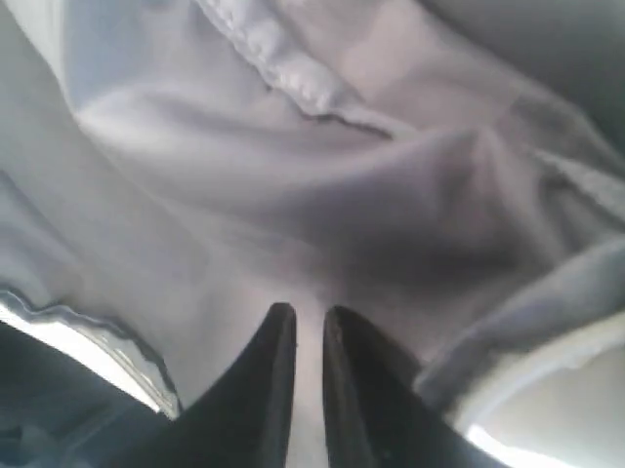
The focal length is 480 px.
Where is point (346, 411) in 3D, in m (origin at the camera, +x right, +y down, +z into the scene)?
(0.005, 0.032, 0.078)

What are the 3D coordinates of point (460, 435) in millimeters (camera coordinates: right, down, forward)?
(21, 31, 68)

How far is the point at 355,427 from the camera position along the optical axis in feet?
0.229

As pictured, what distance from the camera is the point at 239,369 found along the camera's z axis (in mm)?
85

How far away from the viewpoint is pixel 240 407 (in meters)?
0.073

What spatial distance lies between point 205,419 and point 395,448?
2.7 cm

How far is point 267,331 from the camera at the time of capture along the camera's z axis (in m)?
0.100

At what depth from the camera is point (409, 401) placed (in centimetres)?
7.7

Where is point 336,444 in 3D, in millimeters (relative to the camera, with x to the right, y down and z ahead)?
(4, 42, 89)

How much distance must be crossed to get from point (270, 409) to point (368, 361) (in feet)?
0.076

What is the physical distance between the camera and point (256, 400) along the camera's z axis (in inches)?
2.96

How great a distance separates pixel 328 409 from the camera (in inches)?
3.99

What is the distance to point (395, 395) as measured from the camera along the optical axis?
7.9cm

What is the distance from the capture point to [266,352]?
0.091 meters
